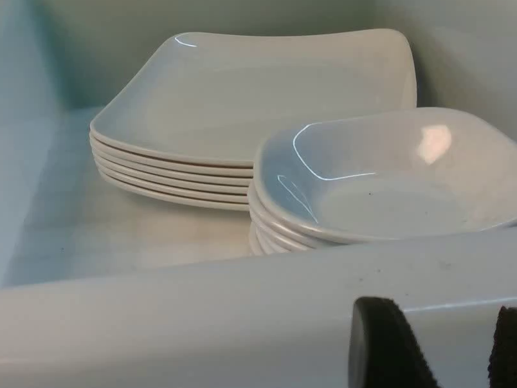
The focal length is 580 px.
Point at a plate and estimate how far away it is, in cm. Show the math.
Position in the image: (222, 88)
Edge pixels: (111, 102), (416, 96)
Apparent size = √((416 - 111)² + (102 - 96)²) = 305 px
Real size ≈ 23.3 cm
Distance from the camera = focal length · real size / apparent size = 580 · 23.3 / 305 = 44.3 cm
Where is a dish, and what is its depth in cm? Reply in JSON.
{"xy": [402, 174], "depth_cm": 28.7}
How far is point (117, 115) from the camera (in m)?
0.435
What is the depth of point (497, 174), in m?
0.257
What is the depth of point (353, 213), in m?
0.267
